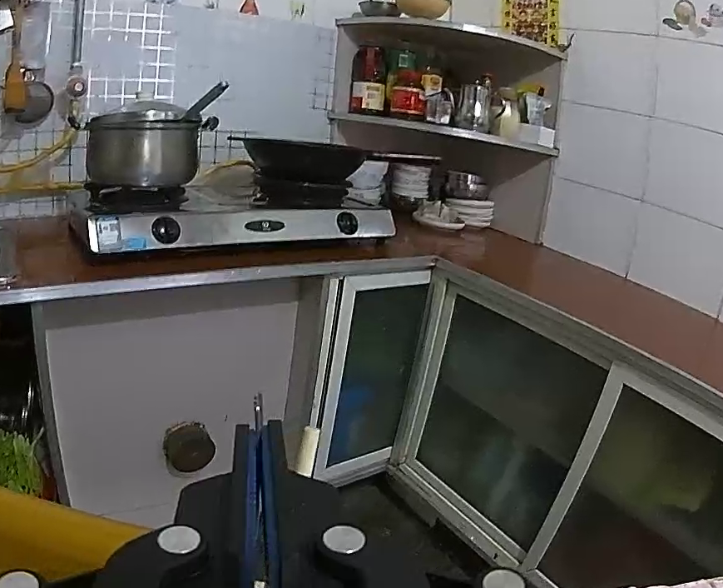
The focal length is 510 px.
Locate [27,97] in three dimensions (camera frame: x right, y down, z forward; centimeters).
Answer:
(-76.2, -48.3, 96.4)

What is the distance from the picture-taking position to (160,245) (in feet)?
2.88

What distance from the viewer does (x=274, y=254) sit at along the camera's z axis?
3.359 feet

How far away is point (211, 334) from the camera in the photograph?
3.313 feet

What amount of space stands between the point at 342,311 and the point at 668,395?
70.0 centimetres

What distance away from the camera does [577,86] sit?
1.43 m

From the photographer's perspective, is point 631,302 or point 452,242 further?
point 452,242

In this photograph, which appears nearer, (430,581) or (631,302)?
(430,581)

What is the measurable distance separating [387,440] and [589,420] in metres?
0.62

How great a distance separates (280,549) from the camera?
0.08 m

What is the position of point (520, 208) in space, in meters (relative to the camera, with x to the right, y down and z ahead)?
(0.542, -0.283, 1.663)

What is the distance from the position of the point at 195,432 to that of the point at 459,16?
169.9 centimetres

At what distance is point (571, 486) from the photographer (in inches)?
37.82

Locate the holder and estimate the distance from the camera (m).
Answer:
[2, 515], 0.132 m

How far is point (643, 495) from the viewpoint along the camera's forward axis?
864 millimetres

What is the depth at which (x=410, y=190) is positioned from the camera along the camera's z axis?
5.510 ft

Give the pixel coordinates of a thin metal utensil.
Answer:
(257, 407)

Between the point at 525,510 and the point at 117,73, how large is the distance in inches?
58.49

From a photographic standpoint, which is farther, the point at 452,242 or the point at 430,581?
the point at 452,242
